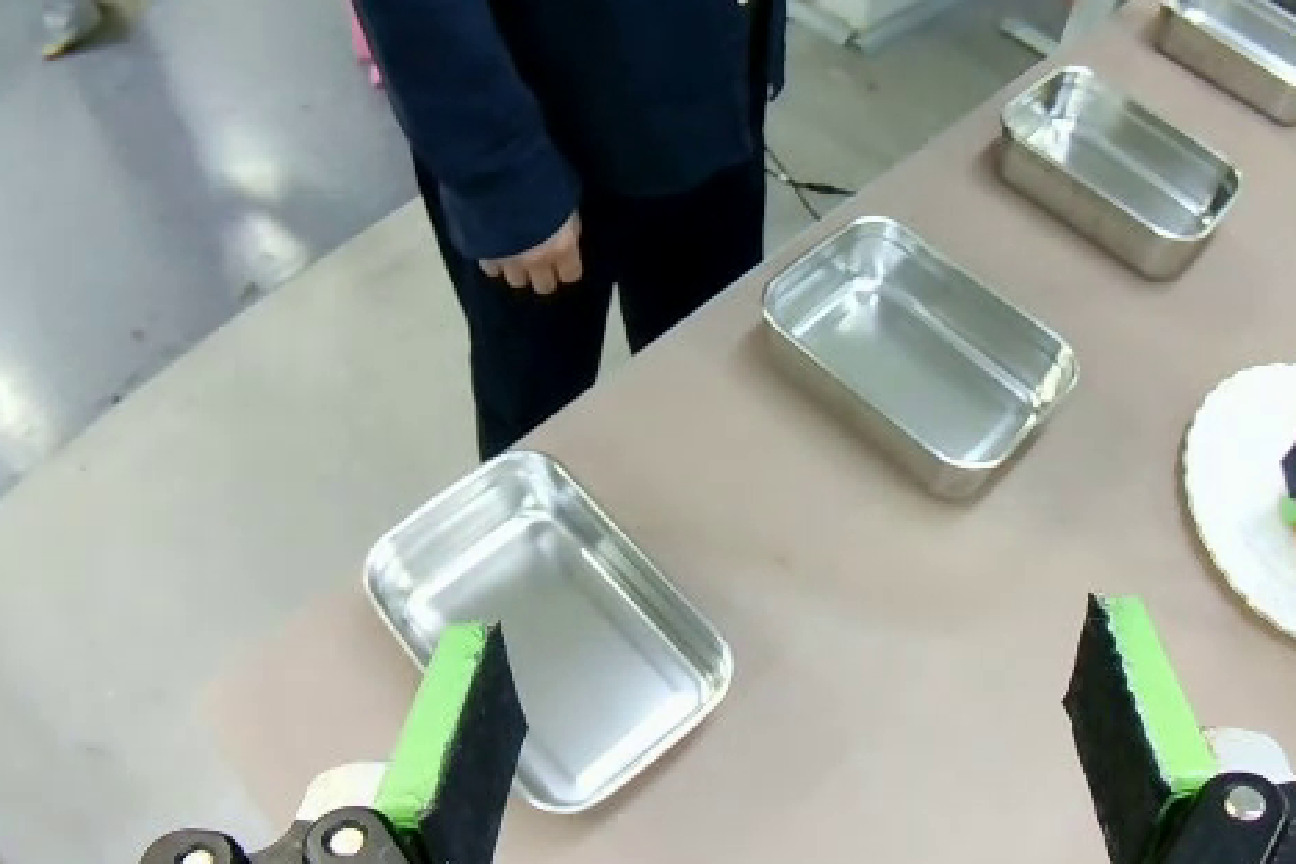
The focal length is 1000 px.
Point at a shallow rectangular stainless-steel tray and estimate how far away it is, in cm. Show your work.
Location: (624, 668)
Edges: (444, 494), (656, 758)
Apparent span = √((656 - 444)² + (758 - 494)²) = 339 px
Real span ≈ 19.2 cm
Depth = focal length · real span / apparent span = 1000 · 19.2 / 339 = 56.6 cm
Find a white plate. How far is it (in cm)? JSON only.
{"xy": [1250, 419], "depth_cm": 65.4}
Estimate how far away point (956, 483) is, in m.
0.606
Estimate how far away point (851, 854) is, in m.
0.494
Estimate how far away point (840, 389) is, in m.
0.636
